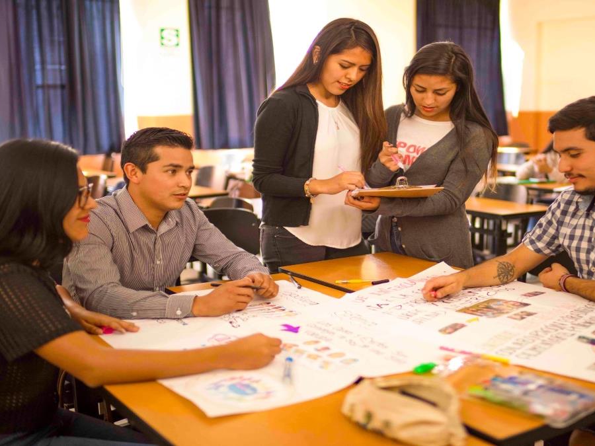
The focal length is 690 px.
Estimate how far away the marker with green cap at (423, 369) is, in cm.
137.1
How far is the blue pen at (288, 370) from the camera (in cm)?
136.0
